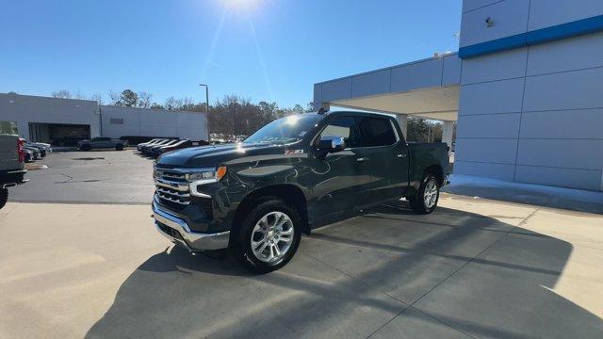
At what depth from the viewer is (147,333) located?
2682 mm

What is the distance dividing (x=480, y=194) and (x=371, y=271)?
7.00m

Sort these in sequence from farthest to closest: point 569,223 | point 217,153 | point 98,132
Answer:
point 98,132
point 569,223
point 217,153

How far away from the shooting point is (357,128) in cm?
500

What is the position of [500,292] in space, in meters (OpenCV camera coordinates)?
(2.09, 1.29, 3.36)

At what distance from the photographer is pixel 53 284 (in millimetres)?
3506

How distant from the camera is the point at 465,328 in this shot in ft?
9.03

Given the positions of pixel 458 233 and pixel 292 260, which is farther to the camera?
pixel 458 233

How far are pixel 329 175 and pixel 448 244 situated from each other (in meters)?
2.15

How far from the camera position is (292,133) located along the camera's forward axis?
14.7ft

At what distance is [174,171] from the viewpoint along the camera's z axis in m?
3.54

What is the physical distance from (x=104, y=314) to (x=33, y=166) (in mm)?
18750

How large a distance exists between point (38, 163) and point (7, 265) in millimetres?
19254

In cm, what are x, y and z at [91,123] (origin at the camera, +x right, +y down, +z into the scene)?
(-2706, -590, 4125)

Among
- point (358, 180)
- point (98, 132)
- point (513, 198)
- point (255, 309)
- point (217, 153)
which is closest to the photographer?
point (255, 309)

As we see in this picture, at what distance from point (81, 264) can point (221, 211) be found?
86.3 inches

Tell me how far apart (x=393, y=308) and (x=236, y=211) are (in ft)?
6.14

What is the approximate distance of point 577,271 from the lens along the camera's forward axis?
389 cm

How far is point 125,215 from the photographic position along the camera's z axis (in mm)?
6488

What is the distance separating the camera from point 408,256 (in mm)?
4309

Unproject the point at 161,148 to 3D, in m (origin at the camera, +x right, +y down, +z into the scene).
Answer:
(-11.73, -1.78, 26.80)

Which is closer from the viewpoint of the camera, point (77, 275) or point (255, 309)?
point (255, 309)
